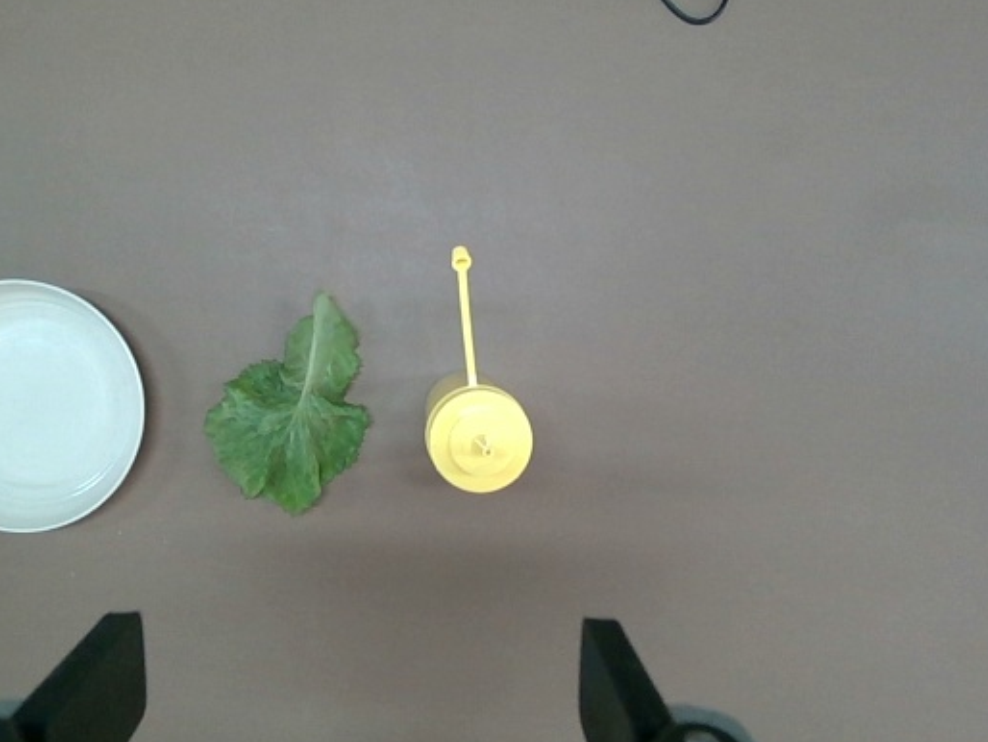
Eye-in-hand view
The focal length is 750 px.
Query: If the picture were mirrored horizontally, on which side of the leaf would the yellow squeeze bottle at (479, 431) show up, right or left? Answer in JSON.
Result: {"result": "left"}
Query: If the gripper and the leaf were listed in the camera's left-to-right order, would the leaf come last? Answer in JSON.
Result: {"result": "no"}
